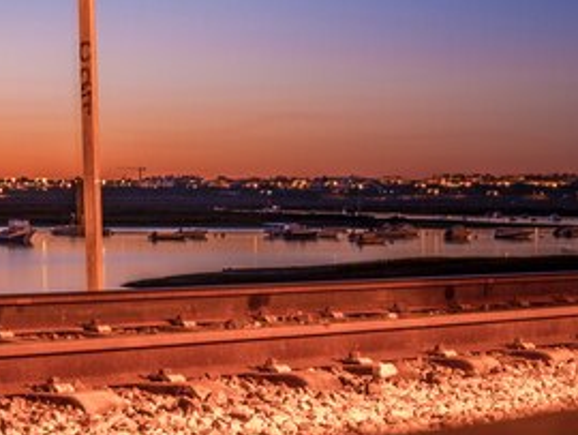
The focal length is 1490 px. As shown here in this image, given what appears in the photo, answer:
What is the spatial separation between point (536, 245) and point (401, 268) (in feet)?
118

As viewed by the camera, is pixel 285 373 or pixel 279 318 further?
pixel 279 318

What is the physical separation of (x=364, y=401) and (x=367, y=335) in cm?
258

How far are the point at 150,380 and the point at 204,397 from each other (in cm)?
83

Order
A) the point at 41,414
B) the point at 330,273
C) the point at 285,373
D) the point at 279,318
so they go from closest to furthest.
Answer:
the point at 41,414 → the point at 285,373 → the point at 279,318 → the point at 330,273

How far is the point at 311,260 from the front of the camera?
203ft

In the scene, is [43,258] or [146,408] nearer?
[146,408]

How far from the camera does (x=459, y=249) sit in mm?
74282

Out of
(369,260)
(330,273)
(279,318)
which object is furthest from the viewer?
(369,260)

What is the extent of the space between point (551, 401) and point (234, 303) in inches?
268

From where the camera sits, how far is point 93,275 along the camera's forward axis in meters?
18.5

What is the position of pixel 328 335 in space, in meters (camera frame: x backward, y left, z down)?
(-14.65, -0.38, 1.15)

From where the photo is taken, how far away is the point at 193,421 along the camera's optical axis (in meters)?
11.1

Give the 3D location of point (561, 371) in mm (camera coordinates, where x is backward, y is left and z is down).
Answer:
(-15091, -2722, 1539)

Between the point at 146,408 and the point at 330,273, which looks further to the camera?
the point at 330,273

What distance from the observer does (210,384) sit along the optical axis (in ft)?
40.7

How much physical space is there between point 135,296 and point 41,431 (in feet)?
25.4

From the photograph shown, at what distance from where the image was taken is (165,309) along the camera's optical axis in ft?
60.0

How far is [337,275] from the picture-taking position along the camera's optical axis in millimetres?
41192

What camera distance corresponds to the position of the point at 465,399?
13.0 m

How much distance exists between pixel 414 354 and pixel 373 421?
145 inches

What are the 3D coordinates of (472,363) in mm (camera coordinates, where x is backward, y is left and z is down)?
(-14704, -1783, 1420)

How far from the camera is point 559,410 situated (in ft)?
42.3
